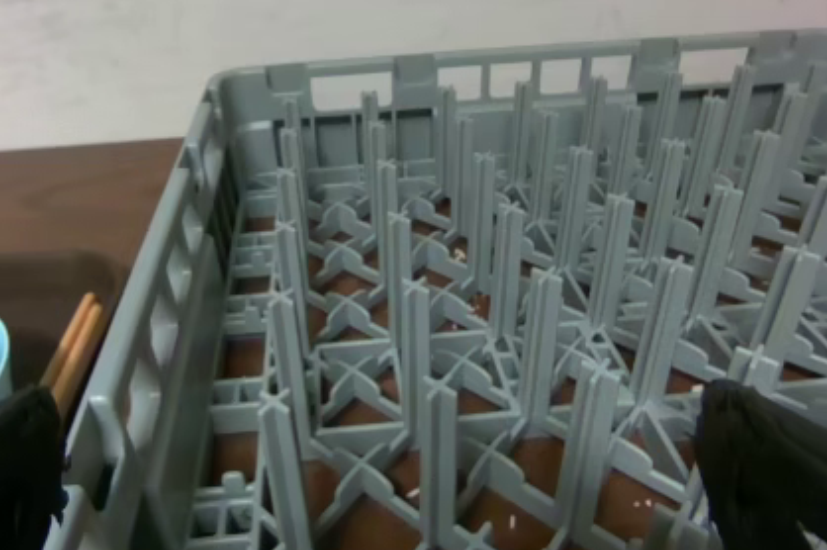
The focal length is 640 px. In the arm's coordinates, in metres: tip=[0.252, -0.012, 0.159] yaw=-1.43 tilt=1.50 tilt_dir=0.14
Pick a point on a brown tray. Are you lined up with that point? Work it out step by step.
Brown tray: pixel (30, 285)
Spot straight below the gripper: below the picture
Offset right in the picture ≈ -0.230 m
Offset up in the picture ≈ 0.271 m
Picture right, in the arm's axes = (cos(yaw), sin(yaw)) = (cos(-1.43), sin(-1.43)) = (0.140, -0.990)
Picture up, in the arm's axes = (-sin(yaw), cos(yaw)) = (0.990, 0.140)
Move = offset right * picture right + offset up * picture up = -0.230 * (0.140, -0.990) + 0.271 * (0.990, 0.140) = (0.236, 0.266) m
Target = tip + move = (0.252, -0.012) + (0.236, 0.266) = (0.488, 0.254) m
Length of the move = sqrt(0.236^2 + 0.266^2) = 0.356 m
Lined up (within 0.02 m)? 0.356 >= 0.02, so no
